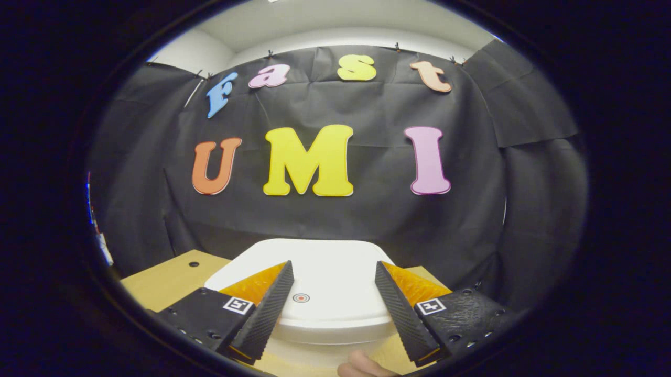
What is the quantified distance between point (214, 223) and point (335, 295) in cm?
73.4

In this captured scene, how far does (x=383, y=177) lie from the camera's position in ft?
1.921

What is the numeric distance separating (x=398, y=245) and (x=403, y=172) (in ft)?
1.046

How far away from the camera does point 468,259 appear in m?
0.533

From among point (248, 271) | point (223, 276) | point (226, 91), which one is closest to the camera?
point (223, 276)

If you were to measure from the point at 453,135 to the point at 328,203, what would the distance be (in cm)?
62.1

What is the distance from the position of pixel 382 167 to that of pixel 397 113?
0.944ft

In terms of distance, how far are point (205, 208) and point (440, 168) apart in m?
1.029

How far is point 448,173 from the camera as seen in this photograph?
0.545 meters

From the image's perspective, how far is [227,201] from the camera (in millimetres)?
607

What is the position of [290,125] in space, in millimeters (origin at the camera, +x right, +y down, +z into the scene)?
(-190, -322, 610)

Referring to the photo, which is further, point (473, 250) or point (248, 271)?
point (473, 250)

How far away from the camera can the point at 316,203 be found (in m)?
0.610

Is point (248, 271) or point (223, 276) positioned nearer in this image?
point (223, 276)

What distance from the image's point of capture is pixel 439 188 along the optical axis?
0.538 meters

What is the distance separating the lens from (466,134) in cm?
53.0

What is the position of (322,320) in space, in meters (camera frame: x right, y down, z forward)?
(-0.012, 0.113, 0.097)

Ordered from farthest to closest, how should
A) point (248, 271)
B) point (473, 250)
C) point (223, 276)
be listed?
point (473, 250)
point (248, 271)
point (223, 276)

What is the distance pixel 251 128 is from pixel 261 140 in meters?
0.098

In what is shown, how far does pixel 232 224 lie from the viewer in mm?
604

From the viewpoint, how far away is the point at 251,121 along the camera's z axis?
61.4 centimetres

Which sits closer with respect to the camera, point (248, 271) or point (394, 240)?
point (248, 271)

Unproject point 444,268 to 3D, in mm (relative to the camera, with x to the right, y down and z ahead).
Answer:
(482, 378, 568)
